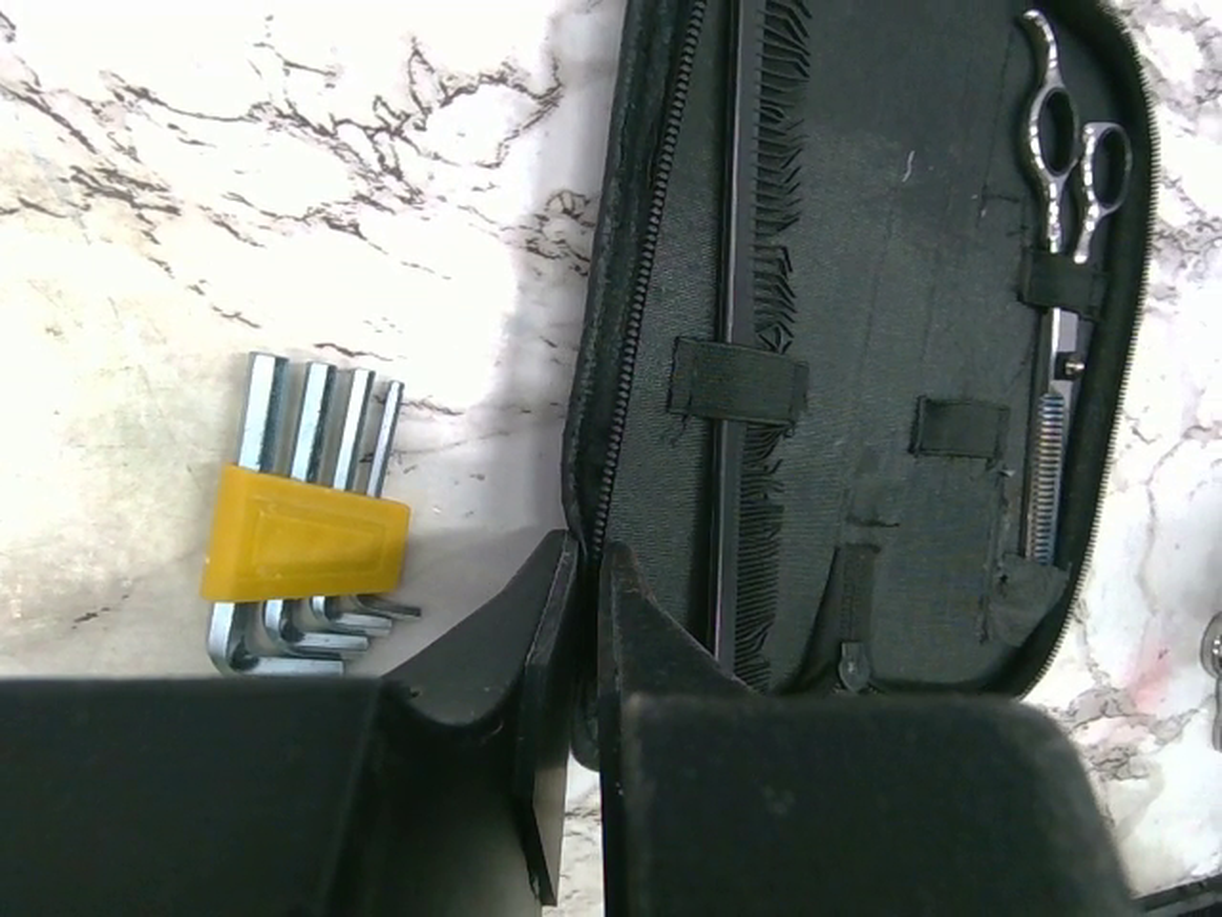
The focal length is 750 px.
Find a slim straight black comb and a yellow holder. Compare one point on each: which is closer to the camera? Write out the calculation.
Slim straight black comb: pixel (770, 58), depth ≈ 17.0 cm
Yellow holder: pixel (291, 539), depth ≈ 13.0 cm
Compare the depths: 13.0 < 17.0
Closer: yellow holder
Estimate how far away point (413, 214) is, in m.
0.141
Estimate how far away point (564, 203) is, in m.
0.155
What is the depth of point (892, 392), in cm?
20.1
